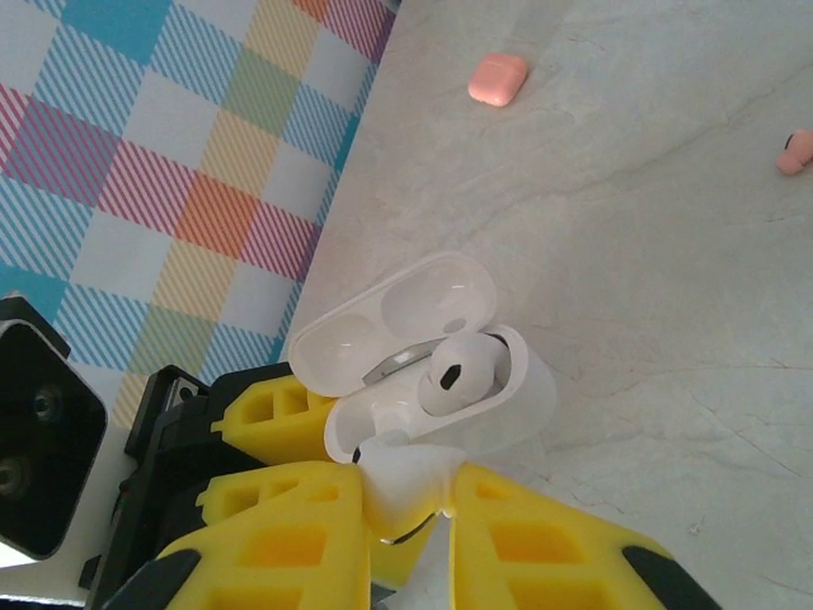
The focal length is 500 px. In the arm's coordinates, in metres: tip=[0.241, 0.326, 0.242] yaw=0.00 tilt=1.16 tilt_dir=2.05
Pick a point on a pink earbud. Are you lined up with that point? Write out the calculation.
Pink earbud: pixel (797, 153)
Spot straight below the gripper: (773, 536)
Offset right in the picture: about 0.071 m
Offset up in the picture: about 0.176 m
Picture right, in the arm's axes = (cos(yaw), sin(yaw)) = (cos(0.00), sin(0.00)) = (1.000, 0.000)
Picture up, in the arm's axes = (-sin(yaw), cos(yaw)) = (0.000, 1.000)
Move = offset right * picture right + offset up * picture up = 0.071 * (1.000, 0.000) + 0.176 * (0.000, 1.000) = (0.071, 0.176) m
Target = tip + move = (0.241, 0.326) + (0.071, 0.176) = (0.312, 0.502) m
Distance to move = sqrt(0.071^2 + 0.176^2) = 0.190 m
Lined up (within 0.02 m)? 0.190 >= 0.02, so no
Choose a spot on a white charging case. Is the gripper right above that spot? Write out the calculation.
White charging case: pixel (445, 295)
Spot straight below the gripper: (773, 536)
Offset right in the picture: about 0.002 m
Offset up in the picture: about 0.046 m
Picture right, in the arm's axes = (cos(yaw), sin(yaw)) = (cos(0.00), sin(0.00)) = (1.000, 0.000)
Picture up, in the arm's axes = (-sin(yaw), cos(yaw)) = (0.000, 1.000)
Move = offset right * picture right + offset up * picture up = 0.002 * (1.000, 0.000) + 0.046 * (0.000, 1.000) = (0.002, 0.046) m
Target = tip + move = (0.241, 0.326) + (0.002, 0.046) = (0.243, 0.372) m
Distance to move = sqrt(0.002^2 + 0.046^2) = 0.046 m
Lined up (within 0.02 m)? 0.046 >= 0.02, so no
